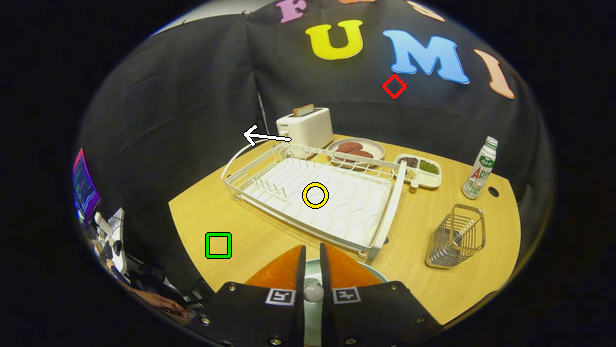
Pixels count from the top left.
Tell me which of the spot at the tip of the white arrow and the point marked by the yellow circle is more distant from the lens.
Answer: The spot at the tip of the white arrow
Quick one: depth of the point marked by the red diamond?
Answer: 0.52 m
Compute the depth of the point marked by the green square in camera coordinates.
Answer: 0.29 m
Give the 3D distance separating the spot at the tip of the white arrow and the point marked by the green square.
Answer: 0.80 m
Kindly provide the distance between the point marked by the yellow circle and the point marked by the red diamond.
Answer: 0.60 m
